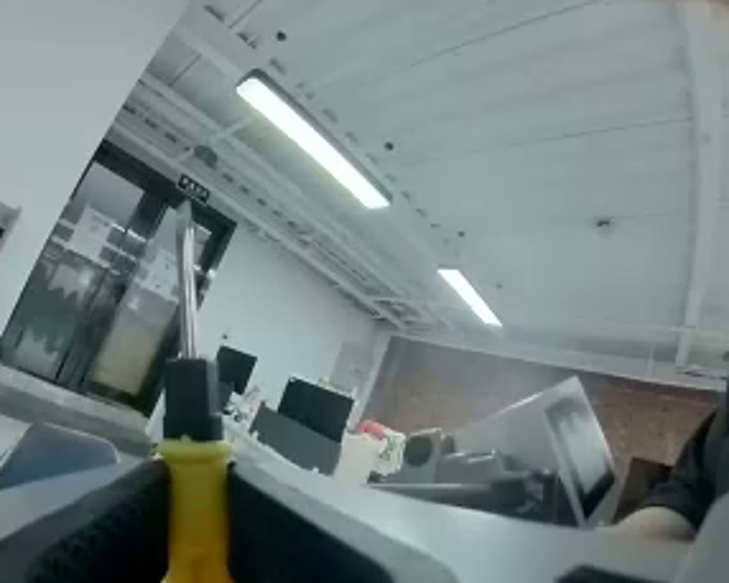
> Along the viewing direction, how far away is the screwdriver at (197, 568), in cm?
9.3
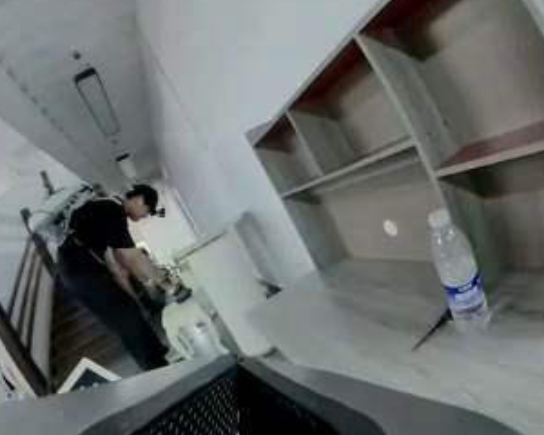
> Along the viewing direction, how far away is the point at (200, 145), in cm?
197.0
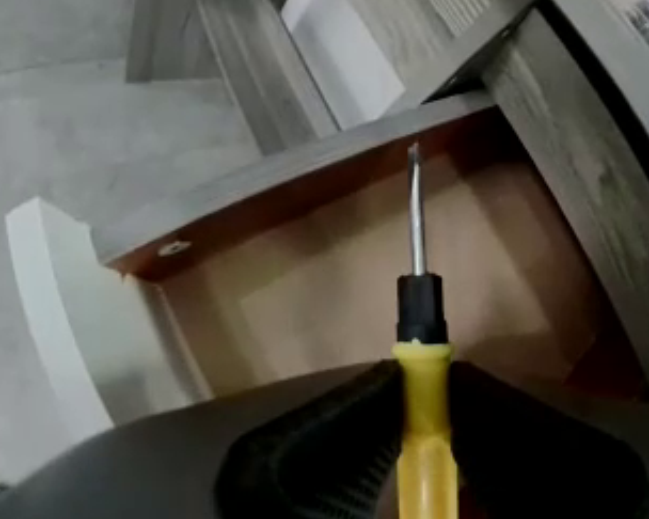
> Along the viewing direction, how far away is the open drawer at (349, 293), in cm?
16.8
